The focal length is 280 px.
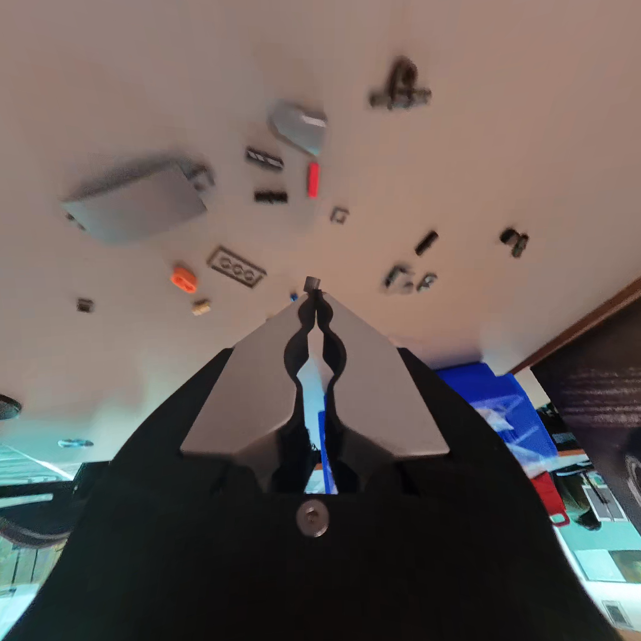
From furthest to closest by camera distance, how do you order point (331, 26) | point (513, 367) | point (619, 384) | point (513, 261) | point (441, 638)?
point (513, 367)
point (619, 384)
point (513, 261)
point (331, 26)
point (441, 638)

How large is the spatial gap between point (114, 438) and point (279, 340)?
374 mm

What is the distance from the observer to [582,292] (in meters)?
0.246

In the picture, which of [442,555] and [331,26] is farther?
[331,26]

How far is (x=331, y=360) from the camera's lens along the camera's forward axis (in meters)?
0.109

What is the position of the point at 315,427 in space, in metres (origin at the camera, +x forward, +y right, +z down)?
(0.416, -0.008, 0.158)

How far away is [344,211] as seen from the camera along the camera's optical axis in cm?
15.4

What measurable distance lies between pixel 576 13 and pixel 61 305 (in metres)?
0.286

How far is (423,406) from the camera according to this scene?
7.5 cm

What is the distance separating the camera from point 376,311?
0.227m

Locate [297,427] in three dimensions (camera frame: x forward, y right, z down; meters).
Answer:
(0.072, -0.006, 0.027)

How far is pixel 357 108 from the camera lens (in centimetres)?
11.9

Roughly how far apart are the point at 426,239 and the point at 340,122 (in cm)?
8.5

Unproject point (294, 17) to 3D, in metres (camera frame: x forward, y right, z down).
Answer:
(0.097, -0.009, -0.103)

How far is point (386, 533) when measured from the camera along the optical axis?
0.047m

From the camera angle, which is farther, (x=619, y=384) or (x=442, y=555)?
(x=619, y=384)

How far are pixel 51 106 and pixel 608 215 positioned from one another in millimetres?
295

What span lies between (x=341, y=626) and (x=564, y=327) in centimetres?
35.0

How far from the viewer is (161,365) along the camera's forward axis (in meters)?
0.242

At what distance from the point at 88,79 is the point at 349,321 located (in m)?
0.128

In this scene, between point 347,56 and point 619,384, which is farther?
point 619,384

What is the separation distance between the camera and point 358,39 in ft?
0.339

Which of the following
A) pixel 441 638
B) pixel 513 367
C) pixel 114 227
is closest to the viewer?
pixel 441 638
